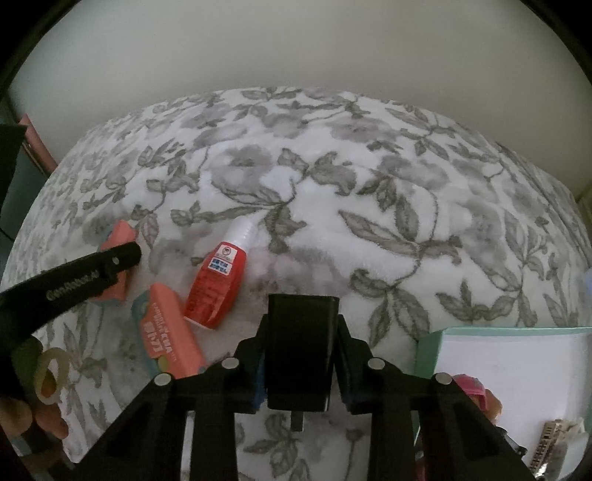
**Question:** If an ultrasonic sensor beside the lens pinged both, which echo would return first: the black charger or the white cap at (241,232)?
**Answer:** the black charger

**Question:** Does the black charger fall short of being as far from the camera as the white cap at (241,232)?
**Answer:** yes

